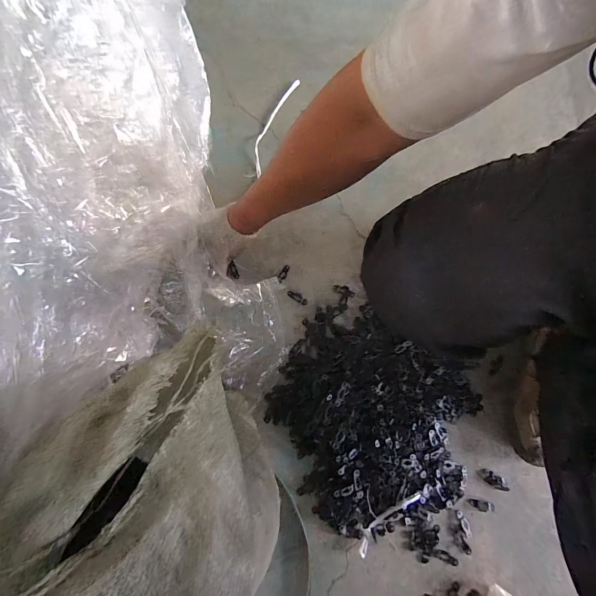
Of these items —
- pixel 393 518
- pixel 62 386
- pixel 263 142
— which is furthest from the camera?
pixel 263 142

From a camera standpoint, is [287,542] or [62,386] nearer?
[62,386]

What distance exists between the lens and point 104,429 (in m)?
0.293

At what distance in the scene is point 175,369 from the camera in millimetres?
344

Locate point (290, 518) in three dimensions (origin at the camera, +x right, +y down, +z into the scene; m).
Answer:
(-0.013, 0.393, 0.570)

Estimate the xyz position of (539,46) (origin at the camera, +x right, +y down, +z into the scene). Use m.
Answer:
(0.145, -0.151, 0.193)

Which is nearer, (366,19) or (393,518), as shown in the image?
(393,518)

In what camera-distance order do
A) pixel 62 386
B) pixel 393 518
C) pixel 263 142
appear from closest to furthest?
1. pixel 62 386
2. pixel 393 518
3. pixel 263 142

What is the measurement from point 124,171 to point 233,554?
1.588 feet

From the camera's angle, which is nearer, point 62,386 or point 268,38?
point 62,386

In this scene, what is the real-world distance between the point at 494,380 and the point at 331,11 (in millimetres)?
939

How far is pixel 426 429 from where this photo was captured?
572mm

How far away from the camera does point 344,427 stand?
558mm

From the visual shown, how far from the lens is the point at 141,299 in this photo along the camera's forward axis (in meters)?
0.497

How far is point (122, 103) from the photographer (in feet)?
1.259

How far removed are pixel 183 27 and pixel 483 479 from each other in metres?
0.932

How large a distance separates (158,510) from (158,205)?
399mm

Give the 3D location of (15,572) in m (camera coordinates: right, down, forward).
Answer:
(-0.218, 0.211, 0.247)

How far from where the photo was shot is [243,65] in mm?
767

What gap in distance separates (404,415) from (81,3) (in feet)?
2.310

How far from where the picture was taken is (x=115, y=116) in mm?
377

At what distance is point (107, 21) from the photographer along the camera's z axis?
14.03 inches

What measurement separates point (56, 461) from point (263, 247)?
0.478 metres
